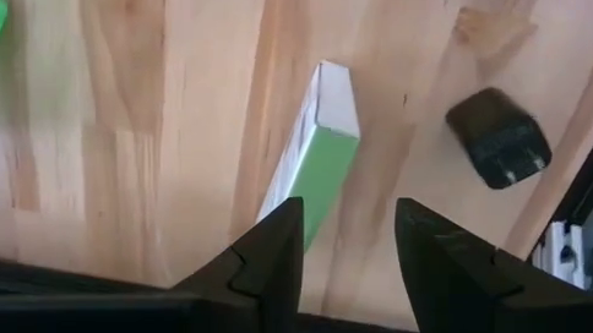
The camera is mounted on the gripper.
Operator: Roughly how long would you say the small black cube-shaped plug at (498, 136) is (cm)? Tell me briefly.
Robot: It measures roughly 4.8cm.
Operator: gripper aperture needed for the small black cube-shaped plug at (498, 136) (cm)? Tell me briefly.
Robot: I'd say 3.1cm.
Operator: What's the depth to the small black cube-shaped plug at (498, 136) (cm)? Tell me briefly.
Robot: Somewhere near 16.6cm.
